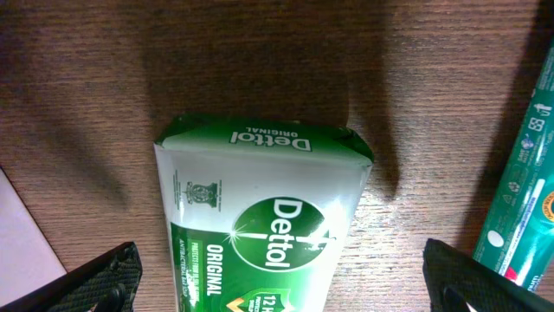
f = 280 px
Aiming the tool tip at the green packet seen at column 264, row 178 without moving forward requires 0.002 m to the left and 0.037 m up.
Aiming the tool tip at the white strip seen at column 530, row 207 without moving forward requires 0.083 m to the right and 0.018 m up.
The white strip seen at column 530, row 207 has a depth from the camera of 0.090 m.
